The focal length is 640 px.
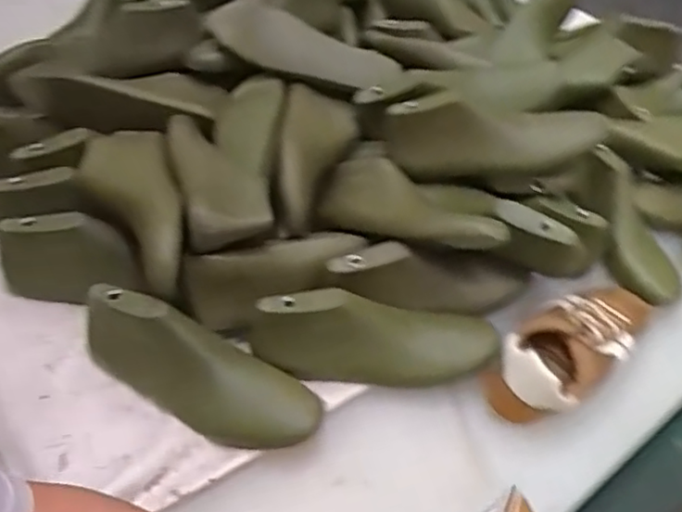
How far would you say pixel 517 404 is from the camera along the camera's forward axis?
2.290 feet

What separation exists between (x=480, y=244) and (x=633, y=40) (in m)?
0.58

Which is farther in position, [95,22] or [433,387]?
[95,22]

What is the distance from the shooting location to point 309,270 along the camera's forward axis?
2.367 ft

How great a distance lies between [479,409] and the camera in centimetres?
68.6

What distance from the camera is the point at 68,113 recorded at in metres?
0.91

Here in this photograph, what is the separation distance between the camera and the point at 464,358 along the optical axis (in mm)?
710

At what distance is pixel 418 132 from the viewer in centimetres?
80.0

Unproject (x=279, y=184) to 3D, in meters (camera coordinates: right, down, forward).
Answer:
(-0.078, -0.092, 0.829)

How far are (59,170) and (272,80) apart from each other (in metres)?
0.29

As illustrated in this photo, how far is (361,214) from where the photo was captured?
80.9 cm

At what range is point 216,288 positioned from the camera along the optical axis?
0.69 meters

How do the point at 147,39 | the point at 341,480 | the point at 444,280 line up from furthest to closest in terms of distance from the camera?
the point at 147,39
the point at 444,280
the point at 341,480

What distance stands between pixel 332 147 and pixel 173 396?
1.249ft

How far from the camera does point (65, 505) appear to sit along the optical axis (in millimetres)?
389

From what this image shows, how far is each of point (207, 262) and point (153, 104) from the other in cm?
27.4

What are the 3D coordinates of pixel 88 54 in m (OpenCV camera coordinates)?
(-0.363, -0.291, 0.954)

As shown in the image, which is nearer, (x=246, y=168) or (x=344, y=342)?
(x=344, y=342)

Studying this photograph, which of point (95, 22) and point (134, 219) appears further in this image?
point (95, 22)

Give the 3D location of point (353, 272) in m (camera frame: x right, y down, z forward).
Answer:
(0.014, 0.018, 0.717)

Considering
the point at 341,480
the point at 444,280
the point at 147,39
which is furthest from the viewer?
the point at 147,39

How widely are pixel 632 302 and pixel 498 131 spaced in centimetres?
27.0

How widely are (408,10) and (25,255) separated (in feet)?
2.38
